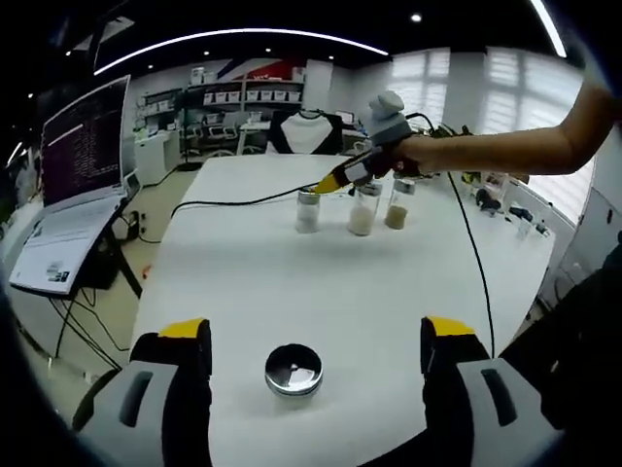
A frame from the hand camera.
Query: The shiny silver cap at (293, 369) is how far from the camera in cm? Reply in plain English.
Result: Depth: 12.7 cm.
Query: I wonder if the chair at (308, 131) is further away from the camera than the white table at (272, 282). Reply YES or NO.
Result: YES.
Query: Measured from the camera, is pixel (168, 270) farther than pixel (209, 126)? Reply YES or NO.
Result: NO.
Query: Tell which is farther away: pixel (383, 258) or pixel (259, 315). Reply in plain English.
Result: Probably pixel (383, 258).
